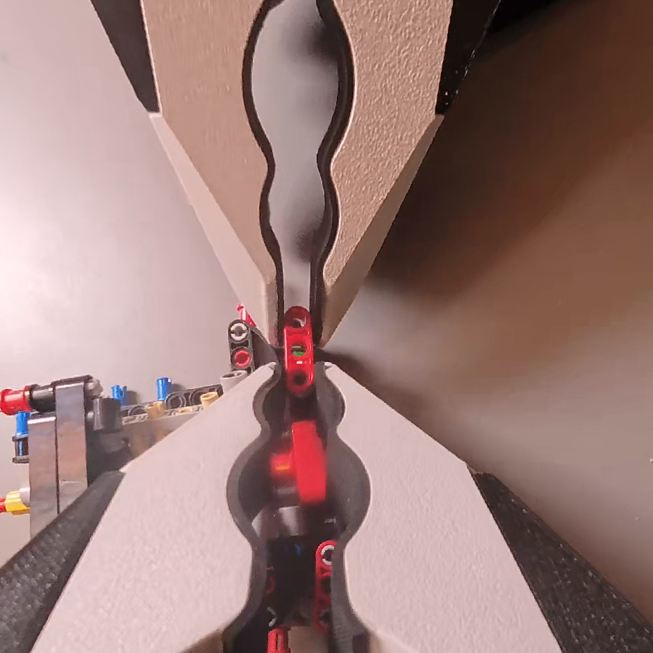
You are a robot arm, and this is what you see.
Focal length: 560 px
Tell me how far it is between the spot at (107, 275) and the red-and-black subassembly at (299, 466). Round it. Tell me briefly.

About 4 in.

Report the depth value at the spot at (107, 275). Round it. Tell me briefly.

Close to 8 in.

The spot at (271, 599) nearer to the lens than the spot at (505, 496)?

No.

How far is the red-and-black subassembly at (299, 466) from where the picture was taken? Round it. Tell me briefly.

The depth is 6 in.

